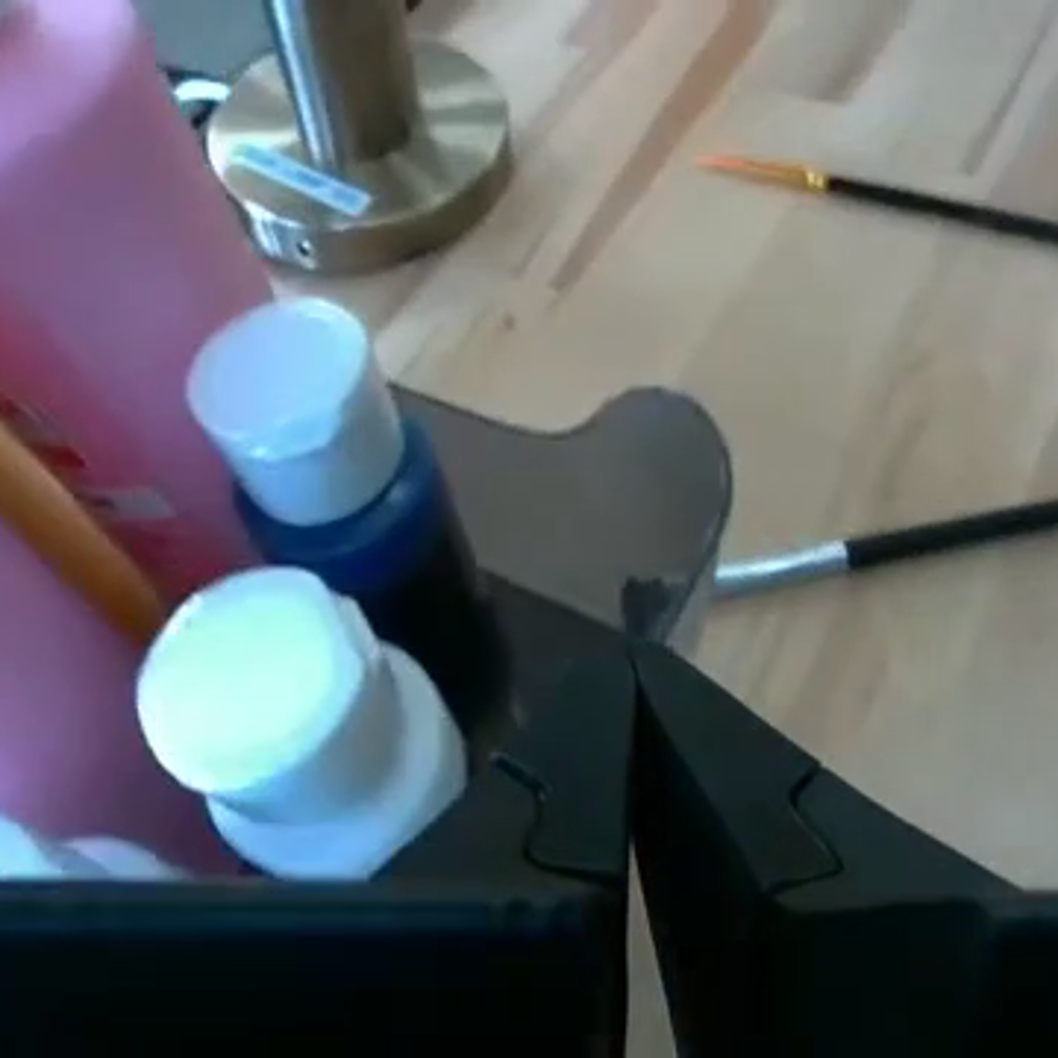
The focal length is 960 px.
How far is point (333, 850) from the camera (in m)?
0.109
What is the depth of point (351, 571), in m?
0.135
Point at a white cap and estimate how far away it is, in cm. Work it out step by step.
Location: (286, 386)
Edge pixels: (242, 315), (365, 501)
Apparent span = sqrt((365 - 242)^2 + (501 - 315)^2) = 223 px
Actual span: about 3.2 cm
Distance from the camera = focal length * actual span / apparent span = 960 * 3.2 / 223 = 13.8 cm
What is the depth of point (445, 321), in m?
0.282
